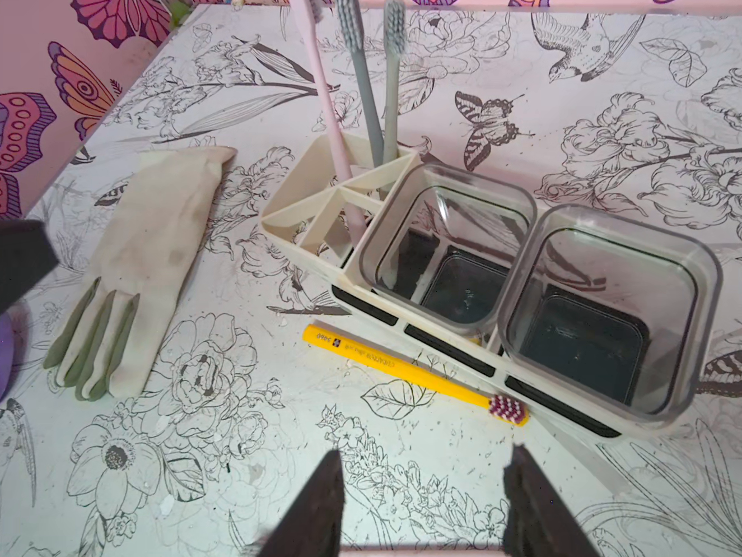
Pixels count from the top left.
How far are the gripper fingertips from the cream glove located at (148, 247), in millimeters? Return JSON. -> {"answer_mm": 388}
